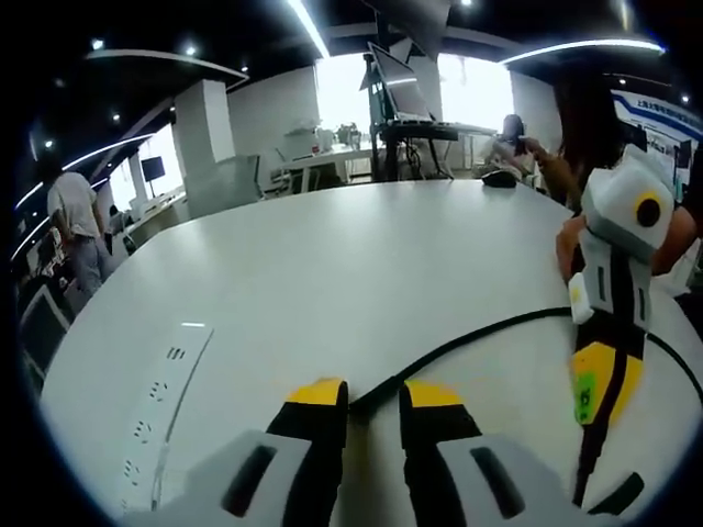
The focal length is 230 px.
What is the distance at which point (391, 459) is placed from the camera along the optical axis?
8.6cm

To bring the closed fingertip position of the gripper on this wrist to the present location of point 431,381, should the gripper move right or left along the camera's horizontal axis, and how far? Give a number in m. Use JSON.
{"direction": "right", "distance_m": 0.038}

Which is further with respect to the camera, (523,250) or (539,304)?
(523,250)

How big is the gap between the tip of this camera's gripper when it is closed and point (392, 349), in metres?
0.028

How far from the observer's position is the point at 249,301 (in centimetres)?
20.4

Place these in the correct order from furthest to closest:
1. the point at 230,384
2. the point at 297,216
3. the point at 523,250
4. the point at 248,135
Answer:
1. the point at 248,135
2. the point at 297,216
3. the point at 523,250
4. the point at 230,384

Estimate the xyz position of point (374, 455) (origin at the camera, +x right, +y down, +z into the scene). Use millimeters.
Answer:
(2, 92, 89)

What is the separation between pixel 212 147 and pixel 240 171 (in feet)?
6.822

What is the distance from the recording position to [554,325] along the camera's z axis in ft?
0.448

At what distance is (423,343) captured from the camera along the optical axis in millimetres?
148

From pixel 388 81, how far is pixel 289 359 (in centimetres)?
61.7

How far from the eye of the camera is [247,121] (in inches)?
124.25

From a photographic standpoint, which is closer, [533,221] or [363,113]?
[533,221]

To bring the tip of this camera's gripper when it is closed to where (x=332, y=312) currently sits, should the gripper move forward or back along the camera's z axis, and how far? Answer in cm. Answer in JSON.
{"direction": "forward", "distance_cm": 5.9}

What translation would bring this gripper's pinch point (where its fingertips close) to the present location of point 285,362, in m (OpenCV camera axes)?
(-0.056, 0.013, 0.019)

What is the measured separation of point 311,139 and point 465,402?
2058 millimetres

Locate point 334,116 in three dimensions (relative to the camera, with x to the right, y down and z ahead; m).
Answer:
(-0.631, -2.687, 3.380)

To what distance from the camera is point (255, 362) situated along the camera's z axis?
0.143 meters

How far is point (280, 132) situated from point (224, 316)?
14.125 ft

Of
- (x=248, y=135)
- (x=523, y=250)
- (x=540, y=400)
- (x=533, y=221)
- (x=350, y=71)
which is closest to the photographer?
(x=540, y=400)

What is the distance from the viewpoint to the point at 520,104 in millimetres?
3014

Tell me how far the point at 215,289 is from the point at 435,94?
4713 millimetres

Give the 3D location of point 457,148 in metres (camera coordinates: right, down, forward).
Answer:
(1.625, -2.284, 3.704)

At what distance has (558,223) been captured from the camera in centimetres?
28.6

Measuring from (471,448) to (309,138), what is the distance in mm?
2088

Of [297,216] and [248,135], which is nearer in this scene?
[297,216]

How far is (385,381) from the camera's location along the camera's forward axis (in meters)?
0.122
